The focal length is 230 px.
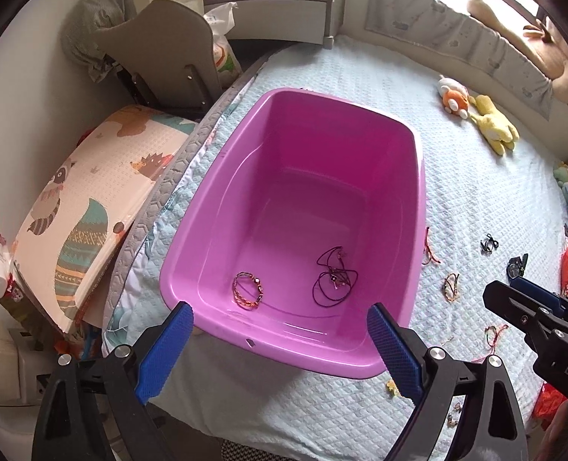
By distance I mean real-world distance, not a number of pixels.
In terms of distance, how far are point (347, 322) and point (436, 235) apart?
282 mm

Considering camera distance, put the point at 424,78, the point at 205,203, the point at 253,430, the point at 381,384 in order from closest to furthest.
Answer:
the point at 205,203, the point at 253,430, the point at 381,384, the point at 424,78

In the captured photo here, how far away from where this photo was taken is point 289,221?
434 mm

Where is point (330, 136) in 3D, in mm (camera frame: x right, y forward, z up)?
(81, 377, 165)

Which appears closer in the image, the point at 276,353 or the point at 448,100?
the point at 276,353

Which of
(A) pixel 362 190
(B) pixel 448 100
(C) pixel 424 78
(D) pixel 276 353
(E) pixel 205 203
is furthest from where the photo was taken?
(C) pixel 424 78

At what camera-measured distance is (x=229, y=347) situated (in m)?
0.343

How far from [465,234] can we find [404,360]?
0.522 metres

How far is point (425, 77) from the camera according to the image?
2.282 feet

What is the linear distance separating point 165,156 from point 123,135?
193 mm

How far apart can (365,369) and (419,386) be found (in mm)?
142

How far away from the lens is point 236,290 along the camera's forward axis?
385mm

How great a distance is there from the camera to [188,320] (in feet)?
0.348

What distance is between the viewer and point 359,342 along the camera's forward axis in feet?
0.829

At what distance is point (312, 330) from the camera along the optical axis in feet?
1.183

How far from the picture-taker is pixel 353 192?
0.459 m

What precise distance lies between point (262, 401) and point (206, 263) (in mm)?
252

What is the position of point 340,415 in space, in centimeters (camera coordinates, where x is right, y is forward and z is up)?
(9.9, 29.6, -31.9)

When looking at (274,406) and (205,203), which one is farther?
(274,406)

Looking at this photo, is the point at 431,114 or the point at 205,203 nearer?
the point at 205,203

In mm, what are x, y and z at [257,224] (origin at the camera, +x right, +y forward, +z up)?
(-50, 429, 12)

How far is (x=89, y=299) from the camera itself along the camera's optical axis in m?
0.409

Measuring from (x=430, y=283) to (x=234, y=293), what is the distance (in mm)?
379
